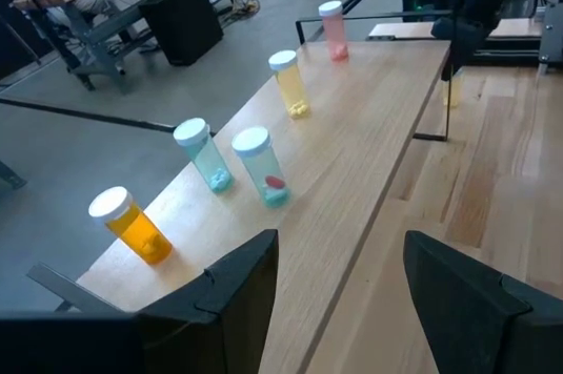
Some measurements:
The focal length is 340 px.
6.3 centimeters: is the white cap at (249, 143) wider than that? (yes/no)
No.
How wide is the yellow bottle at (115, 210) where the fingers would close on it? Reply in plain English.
Side to side, the width of the yellow bottle at (115, 210) is about 2.3 centimeters.
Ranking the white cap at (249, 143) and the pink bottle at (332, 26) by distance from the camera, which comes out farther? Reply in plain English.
Out of the white cap at (249, 143) and the pink bottle at (332, 26), the one further from the camera is the pink bottle.
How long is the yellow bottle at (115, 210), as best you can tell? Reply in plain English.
From one end to the other, the yellow bottle at (115, 210) is roughly 6.4 centimeters.
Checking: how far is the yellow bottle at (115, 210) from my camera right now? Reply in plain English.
The yellow bottle at (115, 210) lies at roughly 21.6 centimeters from the camera.
